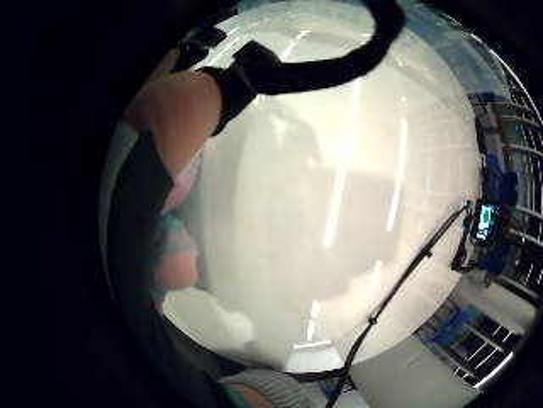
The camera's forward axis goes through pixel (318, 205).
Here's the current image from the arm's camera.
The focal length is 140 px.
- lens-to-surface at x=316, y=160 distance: 4.3in
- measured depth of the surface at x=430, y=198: 5.6in
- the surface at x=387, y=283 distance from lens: 5.9in
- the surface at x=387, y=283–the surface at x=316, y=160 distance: 6.7in
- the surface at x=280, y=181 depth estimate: 4.2in
